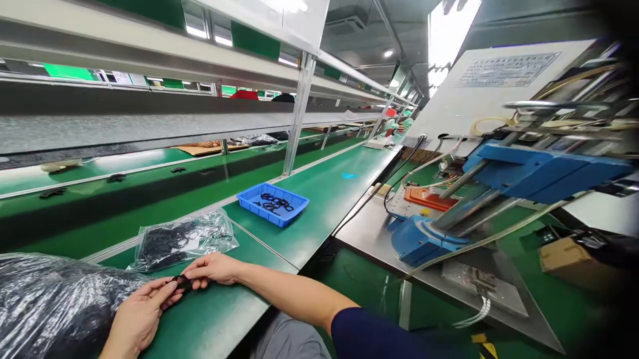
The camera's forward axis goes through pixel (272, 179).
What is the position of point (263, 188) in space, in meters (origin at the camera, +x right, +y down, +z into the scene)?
(-0.042, 0.058, 0.737)

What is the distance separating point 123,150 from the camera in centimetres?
35.0

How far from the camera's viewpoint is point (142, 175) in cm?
85.8

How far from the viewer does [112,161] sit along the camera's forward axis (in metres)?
0.99

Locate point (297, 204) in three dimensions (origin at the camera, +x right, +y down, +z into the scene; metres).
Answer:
(0.102, 0.137, 0.652)

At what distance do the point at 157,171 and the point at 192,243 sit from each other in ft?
2.20

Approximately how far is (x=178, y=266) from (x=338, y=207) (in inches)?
27.02

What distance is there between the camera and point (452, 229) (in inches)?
16.99

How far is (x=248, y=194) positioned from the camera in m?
0.68

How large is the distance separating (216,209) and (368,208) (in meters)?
0.73

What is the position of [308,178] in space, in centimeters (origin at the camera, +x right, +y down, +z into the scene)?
(23.2, -0.9, 99.9)

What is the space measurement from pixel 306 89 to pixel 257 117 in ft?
0.81

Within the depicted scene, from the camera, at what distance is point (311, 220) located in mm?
628

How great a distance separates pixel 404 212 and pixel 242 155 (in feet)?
3.89

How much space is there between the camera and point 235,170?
1.41 meters

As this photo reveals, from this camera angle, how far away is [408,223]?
0.54 meters

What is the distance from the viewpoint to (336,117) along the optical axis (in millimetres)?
1267
